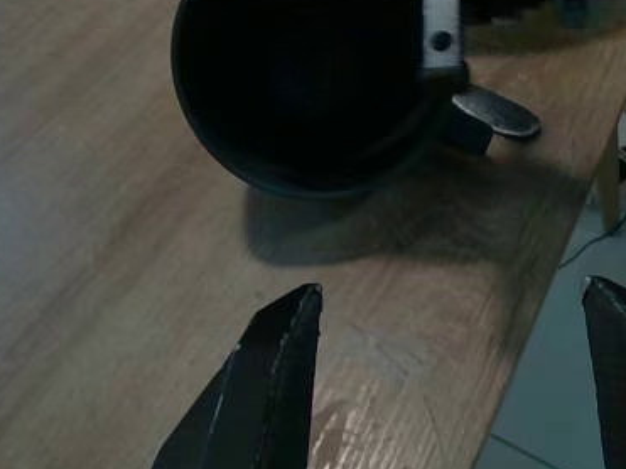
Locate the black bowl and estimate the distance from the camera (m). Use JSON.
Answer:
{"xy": [296, 66], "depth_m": 0.225}

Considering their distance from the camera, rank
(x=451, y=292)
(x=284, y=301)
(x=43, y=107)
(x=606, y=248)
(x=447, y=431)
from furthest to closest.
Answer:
(x=606, y=248)
(x=43, y=107)
(x=451, y=292)
(x=447, y=431)
(x=284, y=301)

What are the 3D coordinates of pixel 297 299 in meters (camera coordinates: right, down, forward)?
(-0.002, 0.009, 0.101)

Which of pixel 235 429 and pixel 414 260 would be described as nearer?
pixel 235 429

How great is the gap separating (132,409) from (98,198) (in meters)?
0.095

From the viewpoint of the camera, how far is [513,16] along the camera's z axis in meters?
0.198

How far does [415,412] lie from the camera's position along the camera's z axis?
0.201 m

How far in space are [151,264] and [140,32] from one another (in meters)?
0.148

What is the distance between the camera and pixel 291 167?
236mm

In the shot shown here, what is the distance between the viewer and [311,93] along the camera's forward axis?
0.231 m

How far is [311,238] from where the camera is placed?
0.817 ft

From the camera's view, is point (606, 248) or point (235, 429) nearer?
point (235, 429)

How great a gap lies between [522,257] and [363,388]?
6.9 cm

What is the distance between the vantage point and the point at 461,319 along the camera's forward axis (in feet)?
0.709

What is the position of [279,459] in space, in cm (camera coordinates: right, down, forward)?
(-0.4, 2.5, 7.8)

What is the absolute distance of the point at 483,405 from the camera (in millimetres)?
197

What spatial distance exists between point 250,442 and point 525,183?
195mm

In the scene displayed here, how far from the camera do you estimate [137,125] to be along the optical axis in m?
0.305
